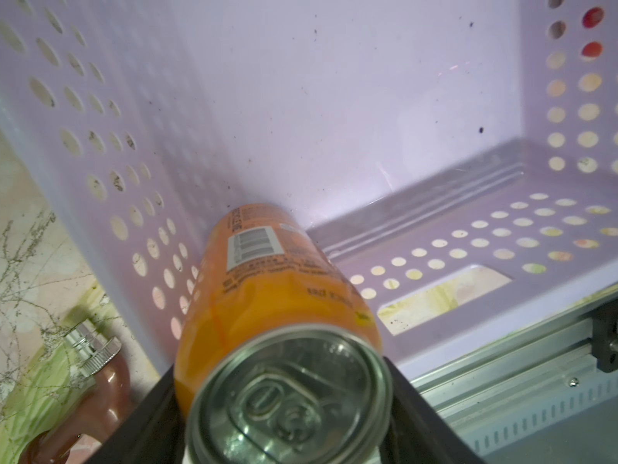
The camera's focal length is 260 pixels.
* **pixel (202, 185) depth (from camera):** 15.2 centimeters
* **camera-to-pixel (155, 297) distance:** 9.6 centimeters
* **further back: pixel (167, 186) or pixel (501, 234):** pixel (501, 234)
